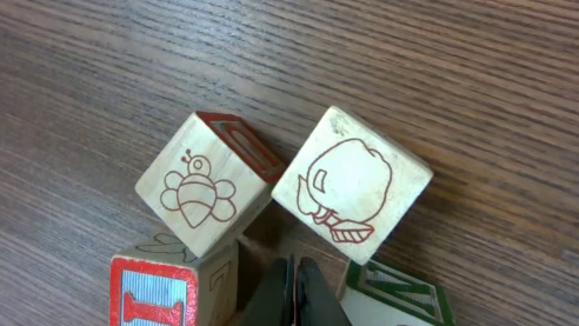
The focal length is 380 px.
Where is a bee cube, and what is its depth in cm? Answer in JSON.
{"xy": [207, 181], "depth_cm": 10.5}
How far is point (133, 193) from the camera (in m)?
0.146
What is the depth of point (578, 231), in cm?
10.9
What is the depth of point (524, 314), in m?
0.113
